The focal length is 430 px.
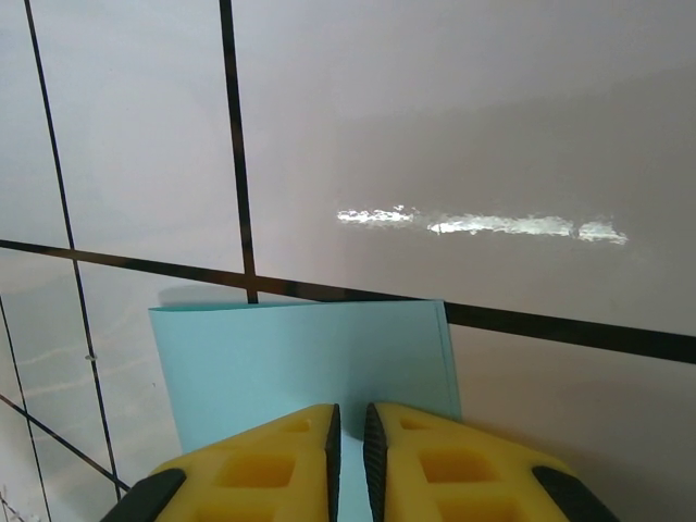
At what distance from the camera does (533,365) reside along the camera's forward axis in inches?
2.79

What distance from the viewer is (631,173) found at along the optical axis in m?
0.06

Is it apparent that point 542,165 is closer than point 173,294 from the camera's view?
Yes

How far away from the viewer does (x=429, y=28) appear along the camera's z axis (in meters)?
0.07

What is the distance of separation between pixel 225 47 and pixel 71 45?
0.243 feet

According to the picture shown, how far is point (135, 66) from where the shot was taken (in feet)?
0.39

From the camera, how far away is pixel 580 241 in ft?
0.21

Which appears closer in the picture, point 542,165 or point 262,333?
point 542,165

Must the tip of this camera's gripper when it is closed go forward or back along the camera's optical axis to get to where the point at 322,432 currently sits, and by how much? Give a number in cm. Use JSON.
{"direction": "back", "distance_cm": 1.8}

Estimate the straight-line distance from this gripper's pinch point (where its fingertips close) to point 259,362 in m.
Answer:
0.03

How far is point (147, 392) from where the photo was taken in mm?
151

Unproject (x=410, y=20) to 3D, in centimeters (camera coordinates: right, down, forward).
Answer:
(1.0, -4.1, 7.1)

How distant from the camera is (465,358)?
7.8 centimetres

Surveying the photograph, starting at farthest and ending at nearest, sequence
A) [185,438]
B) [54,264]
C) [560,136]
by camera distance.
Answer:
[54,264], [185,438], [560,136]

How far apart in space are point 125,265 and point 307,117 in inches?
3.57

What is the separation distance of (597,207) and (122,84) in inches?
4.96

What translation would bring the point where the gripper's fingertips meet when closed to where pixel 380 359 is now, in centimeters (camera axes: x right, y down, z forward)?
(0.5, -1.5, -0.4)

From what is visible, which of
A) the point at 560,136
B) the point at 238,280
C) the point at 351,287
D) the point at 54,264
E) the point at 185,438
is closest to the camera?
the point at 560,136

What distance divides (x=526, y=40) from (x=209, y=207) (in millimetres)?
81

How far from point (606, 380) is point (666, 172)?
0.03 m

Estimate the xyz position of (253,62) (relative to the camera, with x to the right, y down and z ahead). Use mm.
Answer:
(-20, -44, 92)

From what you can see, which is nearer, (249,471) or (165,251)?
(249,471)

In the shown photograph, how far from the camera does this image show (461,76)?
68 mm

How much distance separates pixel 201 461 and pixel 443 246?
0.05 metres

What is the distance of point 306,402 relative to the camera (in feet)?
0.34

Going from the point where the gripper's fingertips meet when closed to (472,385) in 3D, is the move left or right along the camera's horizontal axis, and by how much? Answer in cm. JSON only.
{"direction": "right", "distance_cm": 2.1}

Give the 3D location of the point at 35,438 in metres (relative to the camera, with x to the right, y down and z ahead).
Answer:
(-0.178, 0.099, 0.242)
